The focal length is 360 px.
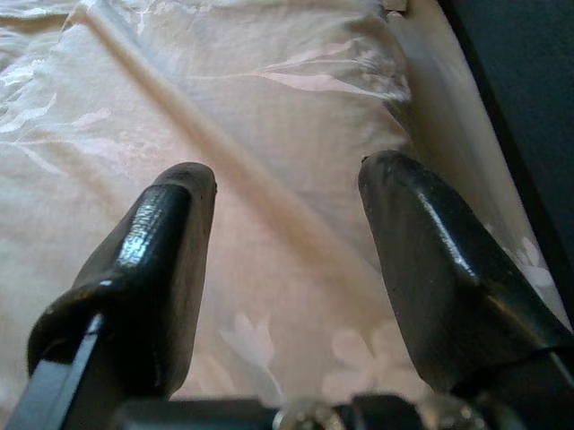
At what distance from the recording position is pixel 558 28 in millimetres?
307

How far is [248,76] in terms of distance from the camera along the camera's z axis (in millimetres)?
276

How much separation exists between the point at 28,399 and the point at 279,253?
13.8 centimetres

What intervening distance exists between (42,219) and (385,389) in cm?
21.7

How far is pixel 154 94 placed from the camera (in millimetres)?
281

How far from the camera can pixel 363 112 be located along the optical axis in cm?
24.1

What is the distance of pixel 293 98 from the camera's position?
0.832 feet

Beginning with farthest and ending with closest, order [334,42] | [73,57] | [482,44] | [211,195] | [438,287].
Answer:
[482,44] → [73,57] → [334,42] → [211,195] → [438,287]

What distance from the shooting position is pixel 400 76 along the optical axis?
0.934 feet

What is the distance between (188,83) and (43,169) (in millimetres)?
120

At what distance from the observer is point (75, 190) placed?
9.23 inches

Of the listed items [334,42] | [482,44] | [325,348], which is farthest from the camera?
[482,44]

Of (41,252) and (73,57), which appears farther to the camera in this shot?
(73,57)

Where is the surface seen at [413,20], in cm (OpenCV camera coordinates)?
(19.1, -28.8, 53.5)

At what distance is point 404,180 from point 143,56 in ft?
1.01

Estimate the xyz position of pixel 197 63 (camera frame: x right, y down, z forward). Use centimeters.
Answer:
(-7.3, -12.4, 29.8)

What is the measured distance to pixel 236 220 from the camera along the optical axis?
0.659 feet

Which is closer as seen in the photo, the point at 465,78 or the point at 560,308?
the point at 560,308

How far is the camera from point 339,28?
0.30 metres

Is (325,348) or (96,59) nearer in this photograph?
(325,348)

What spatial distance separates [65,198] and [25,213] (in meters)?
0.03

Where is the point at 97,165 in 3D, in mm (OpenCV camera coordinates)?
(-128, -33, 245)

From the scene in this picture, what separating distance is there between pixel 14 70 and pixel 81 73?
295 millimetres
